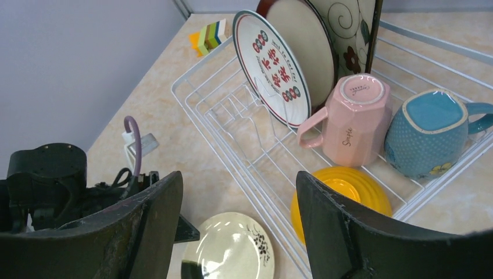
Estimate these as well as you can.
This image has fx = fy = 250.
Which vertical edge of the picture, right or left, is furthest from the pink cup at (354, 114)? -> Left
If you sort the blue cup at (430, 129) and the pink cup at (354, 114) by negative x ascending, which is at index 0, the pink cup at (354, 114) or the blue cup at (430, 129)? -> The blue cup
